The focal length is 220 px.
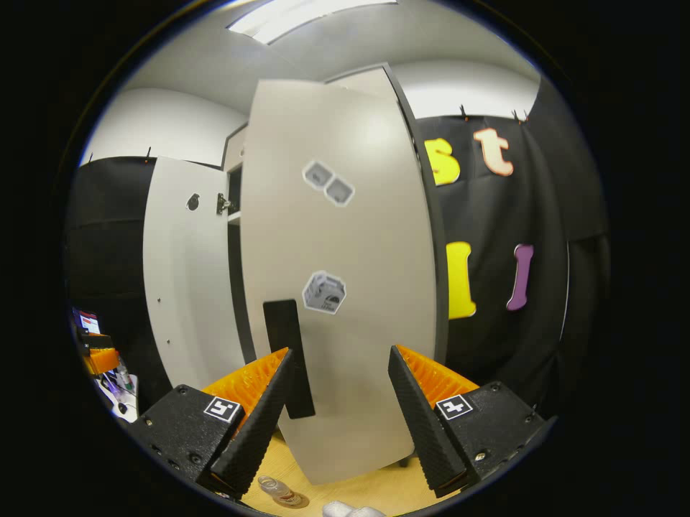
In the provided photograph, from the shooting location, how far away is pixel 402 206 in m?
0.304

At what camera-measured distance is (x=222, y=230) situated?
0.513 metres

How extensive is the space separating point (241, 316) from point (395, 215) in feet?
1.649

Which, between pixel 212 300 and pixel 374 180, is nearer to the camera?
pixel 374 180

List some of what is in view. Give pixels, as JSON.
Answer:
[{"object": "handle", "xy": [284, 326]}]

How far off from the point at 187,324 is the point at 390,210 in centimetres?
50.1

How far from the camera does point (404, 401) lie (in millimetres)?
95

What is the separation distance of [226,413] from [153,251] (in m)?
0.457

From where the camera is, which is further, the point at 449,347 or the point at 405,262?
the point at 449,347

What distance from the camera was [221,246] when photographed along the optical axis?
1.664 ft

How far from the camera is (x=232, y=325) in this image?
50.5 cm

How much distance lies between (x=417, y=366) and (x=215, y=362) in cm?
53.9

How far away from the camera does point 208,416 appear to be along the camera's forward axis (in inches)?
1.80

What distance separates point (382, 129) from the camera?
11.96 inches

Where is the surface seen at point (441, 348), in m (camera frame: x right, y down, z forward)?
(0.160, 0.162, 0.298)

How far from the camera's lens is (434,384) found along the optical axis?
0.088m

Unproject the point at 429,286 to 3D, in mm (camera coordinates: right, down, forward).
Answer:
(124, 44, 301)

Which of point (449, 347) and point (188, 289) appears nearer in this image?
point (188, 289)
